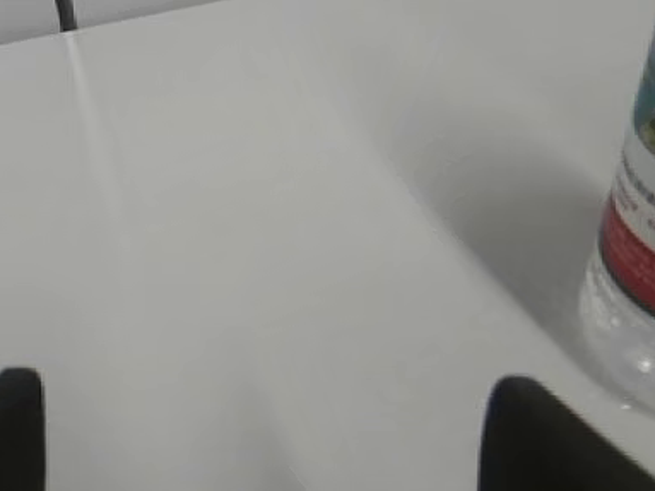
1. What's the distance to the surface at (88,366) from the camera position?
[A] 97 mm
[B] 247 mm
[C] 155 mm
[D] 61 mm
[B] 247 mm
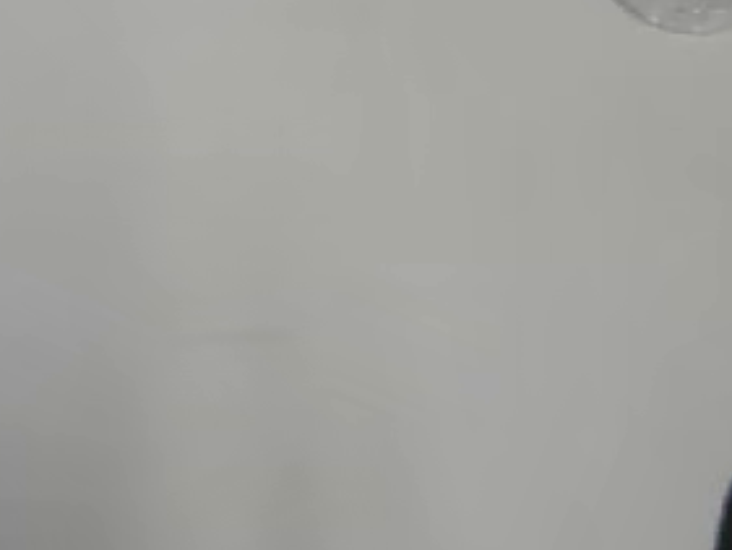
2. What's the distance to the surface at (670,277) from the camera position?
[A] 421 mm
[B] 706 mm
[A] 421 mm
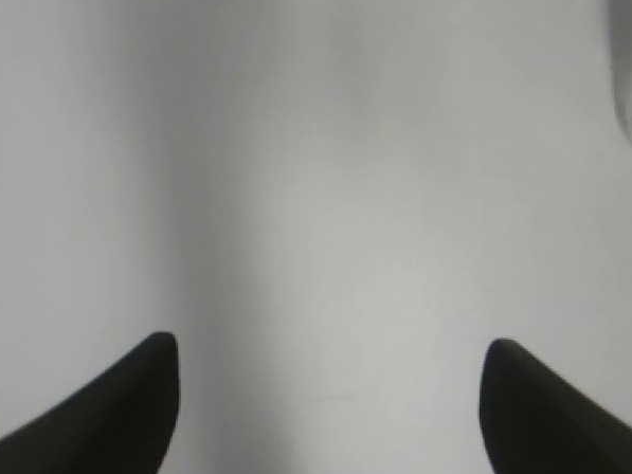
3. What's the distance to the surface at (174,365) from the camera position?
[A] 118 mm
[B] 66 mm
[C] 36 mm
[A] 118 mm
